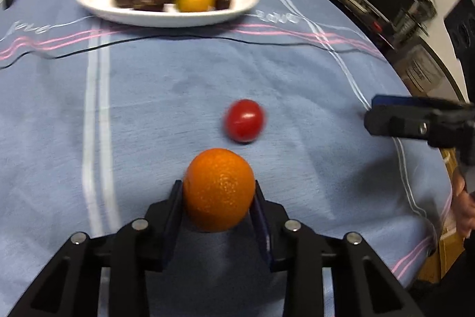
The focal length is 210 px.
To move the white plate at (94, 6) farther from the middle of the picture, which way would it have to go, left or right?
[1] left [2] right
[1]
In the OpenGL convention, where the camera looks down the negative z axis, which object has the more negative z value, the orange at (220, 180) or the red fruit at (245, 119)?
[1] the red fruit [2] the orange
[1]
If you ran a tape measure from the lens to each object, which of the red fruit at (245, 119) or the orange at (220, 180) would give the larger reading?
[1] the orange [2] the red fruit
[2]
